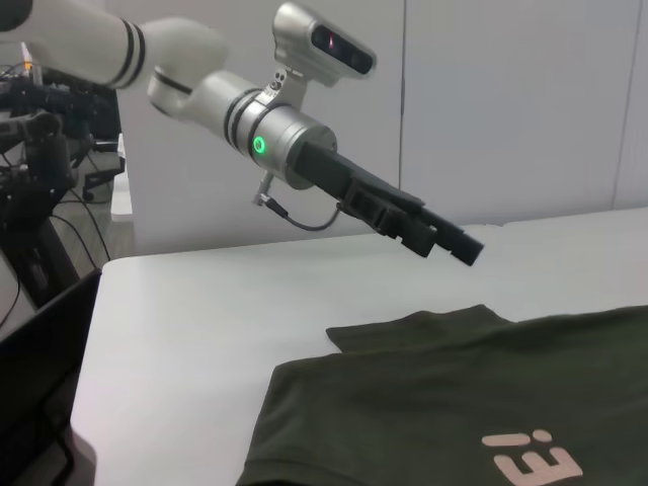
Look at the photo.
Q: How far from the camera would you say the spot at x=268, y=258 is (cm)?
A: 84.0
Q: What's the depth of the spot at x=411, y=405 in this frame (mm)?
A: 505
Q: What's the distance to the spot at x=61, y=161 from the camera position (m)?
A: 1.523
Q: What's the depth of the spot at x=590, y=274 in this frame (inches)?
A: 30.3
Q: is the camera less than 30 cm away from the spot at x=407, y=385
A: nope
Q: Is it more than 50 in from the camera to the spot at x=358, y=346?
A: nope
